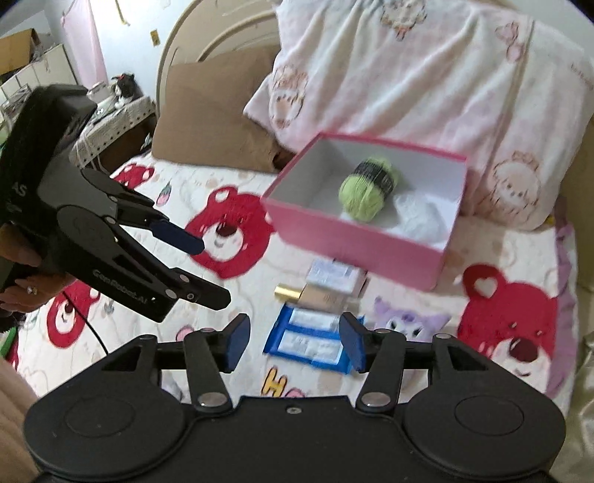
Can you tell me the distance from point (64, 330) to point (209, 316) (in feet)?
1.302

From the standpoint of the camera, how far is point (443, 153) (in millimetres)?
376

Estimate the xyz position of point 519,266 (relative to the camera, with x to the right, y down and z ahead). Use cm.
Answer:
(36.4, 1.9, 33.4)

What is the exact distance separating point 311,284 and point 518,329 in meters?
0.325

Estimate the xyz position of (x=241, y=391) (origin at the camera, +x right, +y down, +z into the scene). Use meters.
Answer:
(-0.072, 0.188, 0.345)

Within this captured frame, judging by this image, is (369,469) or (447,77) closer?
(369,469)

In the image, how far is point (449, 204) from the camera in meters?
0.441

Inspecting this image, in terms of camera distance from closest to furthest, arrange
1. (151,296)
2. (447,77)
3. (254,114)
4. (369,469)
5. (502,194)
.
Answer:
(369,469), (151,296), (447,77), (502,194), (254,114)

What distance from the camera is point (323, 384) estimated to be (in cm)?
32.9

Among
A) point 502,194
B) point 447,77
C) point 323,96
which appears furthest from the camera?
point 323,96

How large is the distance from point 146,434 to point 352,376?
12.85 inches

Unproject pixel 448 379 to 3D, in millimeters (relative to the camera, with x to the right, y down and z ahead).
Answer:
(40, 32, 59)

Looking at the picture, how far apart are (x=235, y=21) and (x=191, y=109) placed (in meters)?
0.278

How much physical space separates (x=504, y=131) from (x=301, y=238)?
15.11 inches

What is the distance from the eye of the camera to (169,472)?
0.034m

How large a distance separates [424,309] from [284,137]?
42.0cm

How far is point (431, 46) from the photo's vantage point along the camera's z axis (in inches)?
11.94

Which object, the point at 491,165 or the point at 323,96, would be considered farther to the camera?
the point at 323,96

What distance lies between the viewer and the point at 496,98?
28.5cm

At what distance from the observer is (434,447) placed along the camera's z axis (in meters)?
0.038

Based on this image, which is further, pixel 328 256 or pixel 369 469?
pixel 328 256

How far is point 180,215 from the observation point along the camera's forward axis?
0.611 metres

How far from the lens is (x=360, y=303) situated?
0.387 meters
